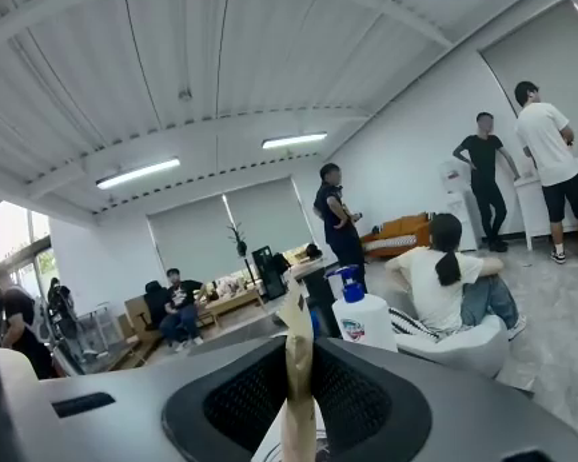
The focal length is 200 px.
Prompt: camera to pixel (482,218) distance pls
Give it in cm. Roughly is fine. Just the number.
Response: 188

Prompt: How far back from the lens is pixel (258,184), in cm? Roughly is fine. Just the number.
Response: 474

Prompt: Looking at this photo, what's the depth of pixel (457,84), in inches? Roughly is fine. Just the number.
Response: 77

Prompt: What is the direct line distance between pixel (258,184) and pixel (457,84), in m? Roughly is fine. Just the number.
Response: 4.28

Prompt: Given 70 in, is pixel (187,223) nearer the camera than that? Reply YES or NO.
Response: NO

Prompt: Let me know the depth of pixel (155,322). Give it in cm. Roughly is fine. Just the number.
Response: 327

